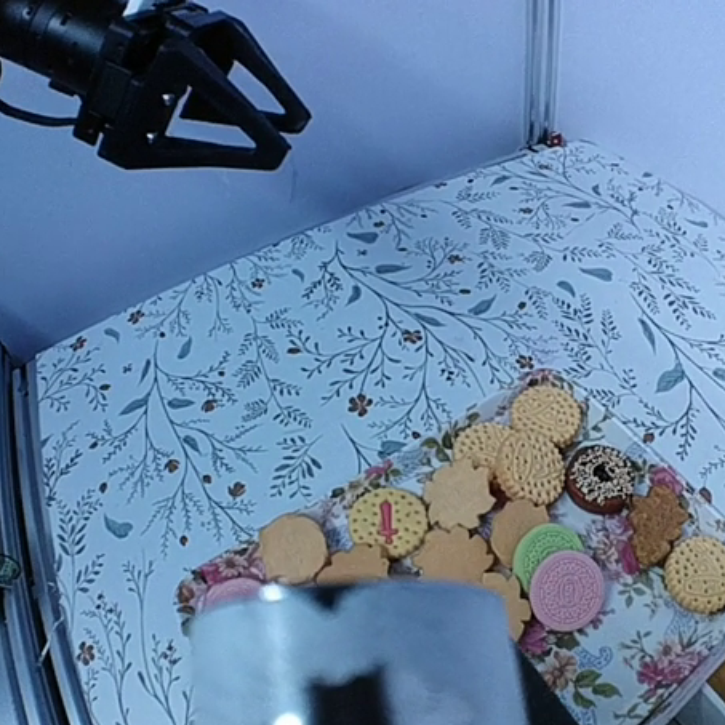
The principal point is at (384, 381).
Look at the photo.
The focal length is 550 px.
Please report the offset of the golden cookie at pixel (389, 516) from the fingertips as a signed x, y, z triple in cm along the camera axes x right, y down, z forward.
Answer:
(0.3, 2.7, 22.2)
